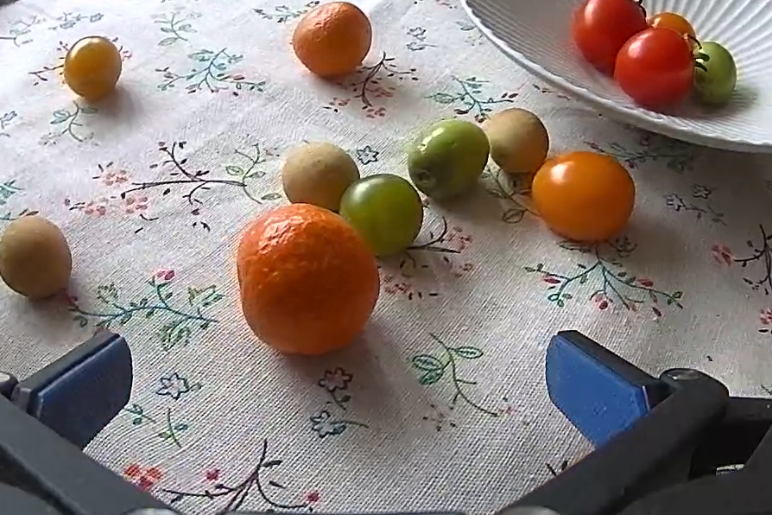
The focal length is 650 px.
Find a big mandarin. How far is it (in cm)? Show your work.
Pixel: (307, 273)
Edge pixels: (298, 204), (318, 354)
Apparent size = √((318 - 298)² + (354 - 204)²) = 151 px
Real size ≈ 4.1 cm
Distance from the camera = focal length × real size / apparent size = 650 × 4.1 / 151 = 17.6 cm
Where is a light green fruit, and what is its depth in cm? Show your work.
Pixel: (446, 160)
Edge pixels: (423, 132), (475, 184)
Apparent size = √((475 - 423)² + (184 - 132)²) = 74 px
Real size ≈ 2.6 cm
Distance from the camera = focal length × real size / apparent size = 650 × 2.6 / 74 = 22.8 cm
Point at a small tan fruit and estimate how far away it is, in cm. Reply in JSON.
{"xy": [34, 254], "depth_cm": 18.4}
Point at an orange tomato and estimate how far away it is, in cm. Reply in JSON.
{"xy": [581, 191], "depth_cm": 20.6}
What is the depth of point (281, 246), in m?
0.166
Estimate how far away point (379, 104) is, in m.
0.283
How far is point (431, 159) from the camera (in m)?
0.222
